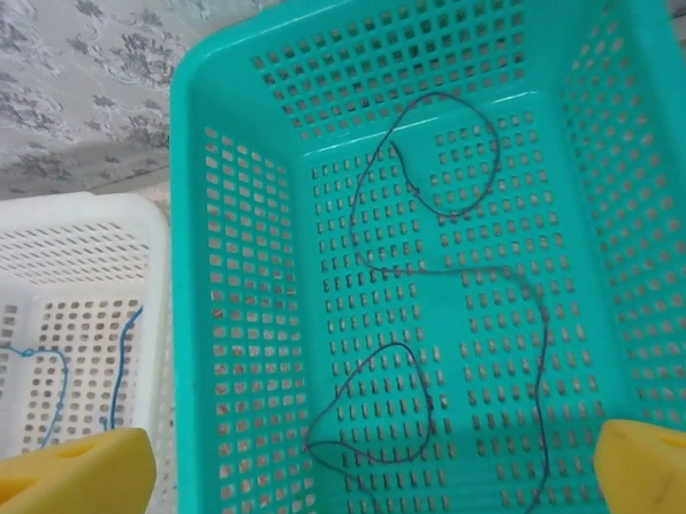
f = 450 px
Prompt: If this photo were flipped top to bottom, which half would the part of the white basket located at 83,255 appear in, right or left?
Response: left

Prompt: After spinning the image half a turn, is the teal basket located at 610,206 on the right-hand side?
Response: no

